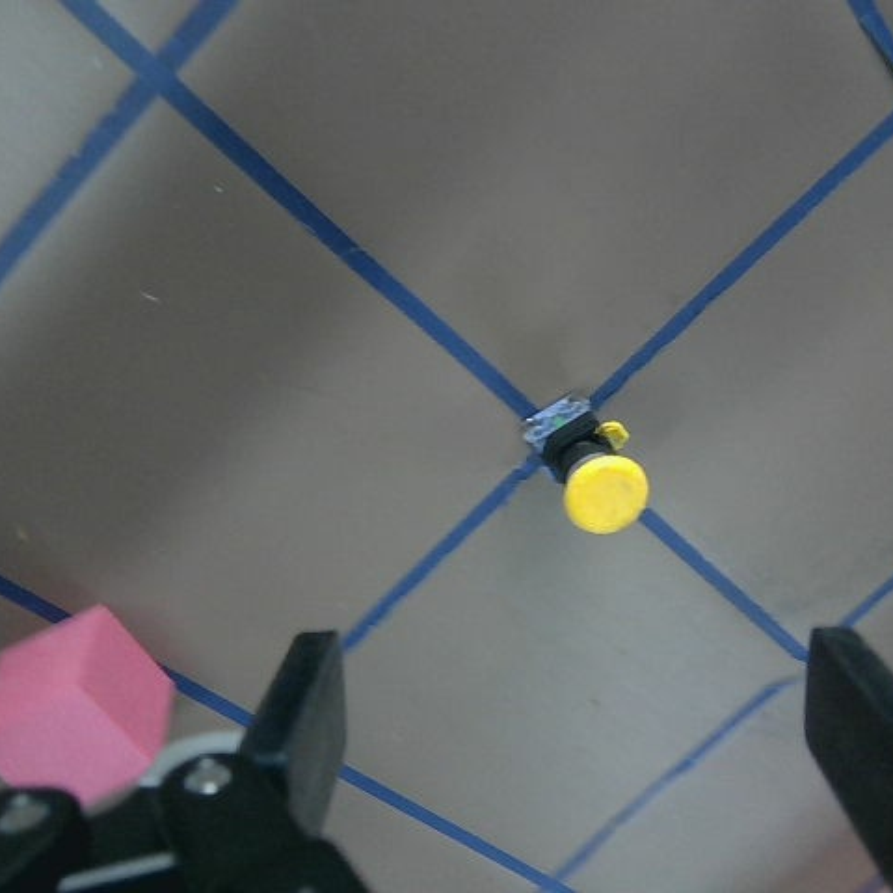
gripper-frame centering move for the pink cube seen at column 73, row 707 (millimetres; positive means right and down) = (-211, 124)
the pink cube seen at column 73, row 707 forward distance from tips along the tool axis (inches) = 8.0
